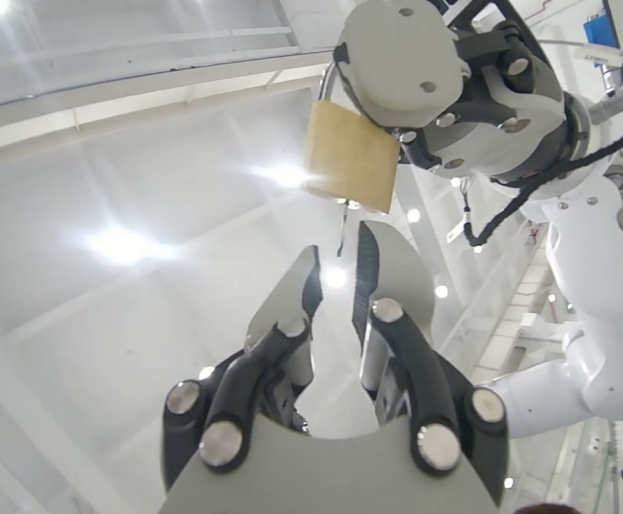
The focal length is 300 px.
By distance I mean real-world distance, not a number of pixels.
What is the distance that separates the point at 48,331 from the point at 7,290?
394 millimetres

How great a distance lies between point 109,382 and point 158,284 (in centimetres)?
84.1

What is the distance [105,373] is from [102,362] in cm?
9.3

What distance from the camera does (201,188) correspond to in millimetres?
2835

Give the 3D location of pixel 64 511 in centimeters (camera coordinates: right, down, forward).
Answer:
(-184.9, 191.5, 205.9)

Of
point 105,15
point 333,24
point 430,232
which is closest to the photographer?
point 105,15

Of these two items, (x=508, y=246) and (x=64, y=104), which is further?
(x=508, y=246)

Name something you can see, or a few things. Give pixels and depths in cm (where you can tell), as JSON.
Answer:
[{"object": "thin metal key", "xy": [343, 231]}, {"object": "padlock", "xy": [351, 158], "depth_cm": 13.5}]

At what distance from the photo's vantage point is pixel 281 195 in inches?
132.41

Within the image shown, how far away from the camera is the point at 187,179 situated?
276.5 centimetres

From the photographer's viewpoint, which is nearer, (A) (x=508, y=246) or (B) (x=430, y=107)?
(B) (x=430, y=107)

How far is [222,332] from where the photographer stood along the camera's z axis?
2849 millimetres

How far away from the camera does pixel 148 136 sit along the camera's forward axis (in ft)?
8.409

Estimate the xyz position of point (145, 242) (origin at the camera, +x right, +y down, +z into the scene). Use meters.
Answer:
(-1.425, -0.135, 2.529)

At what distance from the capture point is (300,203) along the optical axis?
3485 mm

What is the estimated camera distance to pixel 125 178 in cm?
245.5

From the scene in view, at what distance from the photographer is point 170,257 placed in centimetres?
261.3

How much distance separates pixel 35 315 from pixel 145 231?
3.237 ft
